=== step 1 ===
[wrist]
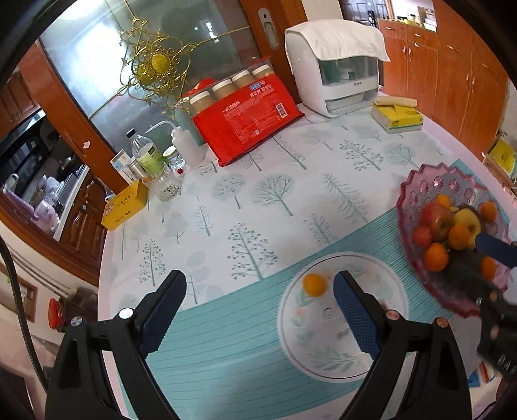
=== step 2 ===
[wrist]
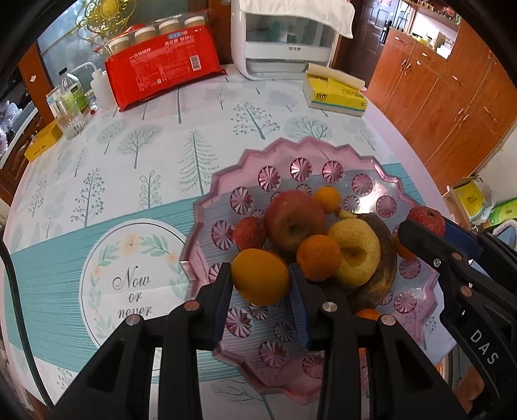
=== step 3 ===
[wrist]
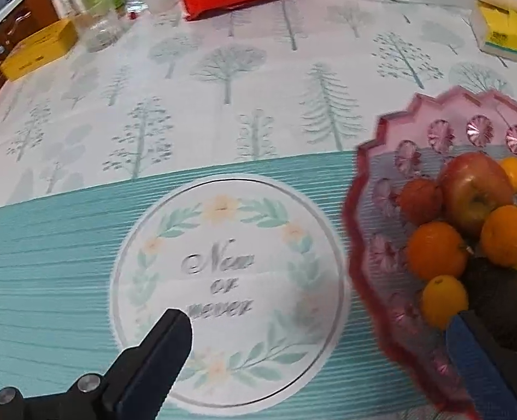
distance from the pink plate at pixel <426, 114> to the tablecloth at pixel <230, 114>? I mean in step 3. 20.4 cm
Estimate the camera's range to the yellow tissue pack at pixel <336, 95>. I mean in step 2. 33.6 cm
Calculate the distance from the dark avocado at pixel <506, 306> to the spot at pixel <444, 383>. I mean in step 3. 6.5 cm
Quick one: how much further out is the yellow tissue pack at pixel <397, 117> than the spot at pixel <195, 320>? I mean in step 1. 6.7 cm
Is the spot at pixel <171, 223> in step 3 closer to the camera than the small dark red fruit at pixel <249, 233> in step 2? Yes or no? No
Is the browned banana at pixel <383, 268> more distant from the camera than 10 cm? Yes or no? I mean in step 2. Yes
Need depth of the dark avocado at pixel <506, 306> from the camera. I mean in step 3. 15.7 cm
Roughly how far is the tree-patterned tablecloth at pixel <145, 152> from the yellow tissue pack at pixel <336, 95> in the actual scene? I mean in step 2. 39.2 cm
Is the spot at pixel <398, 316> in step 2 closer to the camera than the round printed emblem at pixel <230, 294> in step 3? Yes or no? Yes
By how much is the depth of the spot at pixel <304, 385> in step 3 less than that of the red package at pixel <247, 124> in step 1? 25.6 cm
